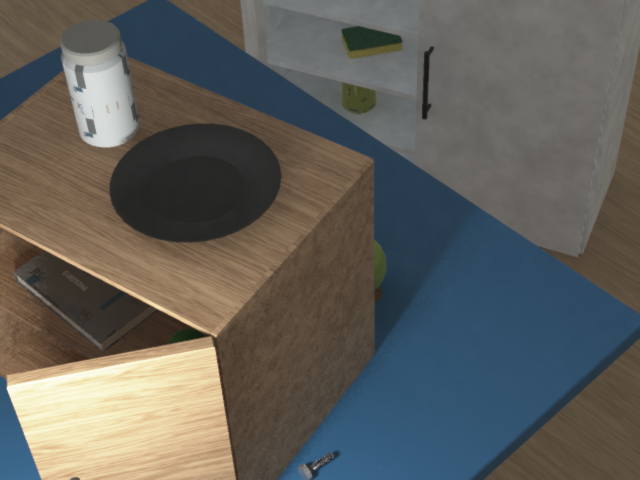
Which is farther from the spot the photo was taken from, the bolt at <312, 467> or the spot at pixel <65, 473>?
Answer: The bolt at <312, 467>.
Check whether the distance from the camera to the spot at pixel <91, 373> is below 450 mm. Reply YES or NO.
Answer: NO.
distance the jar at <99, 83> and the bolt at <312, 467>
No need to be exact.
Answer: 474 mm.
Give me the depth of the plate at <195, 183>. No need to be exact.
Answer: 1173 mm.
